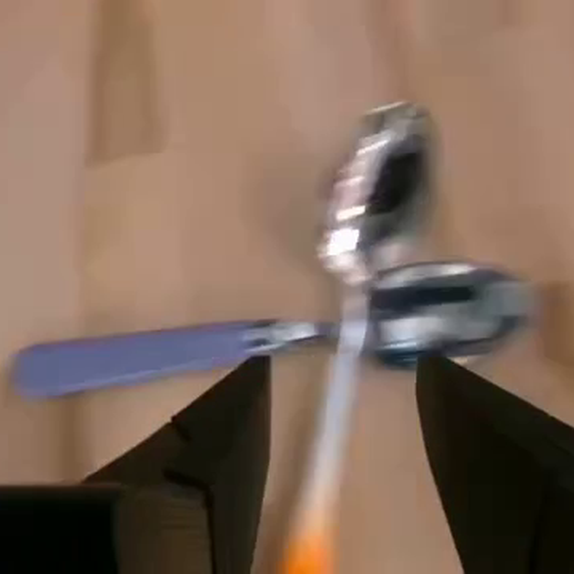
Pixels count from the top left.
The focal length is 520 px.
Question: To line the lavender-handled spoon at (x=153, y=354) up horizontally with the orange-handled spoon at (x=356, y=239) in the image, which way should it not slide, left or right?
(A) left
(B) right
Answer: A

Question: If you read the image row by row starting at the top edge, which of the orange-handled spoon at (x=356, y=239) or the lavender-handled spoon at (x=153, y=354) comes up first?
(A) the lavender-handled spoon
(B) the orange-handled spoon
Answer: B

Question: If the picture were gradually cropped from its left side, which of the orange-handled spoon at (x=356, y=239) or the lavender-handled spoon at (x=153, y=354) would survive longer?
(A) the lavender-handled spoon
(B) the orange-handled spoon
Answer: B

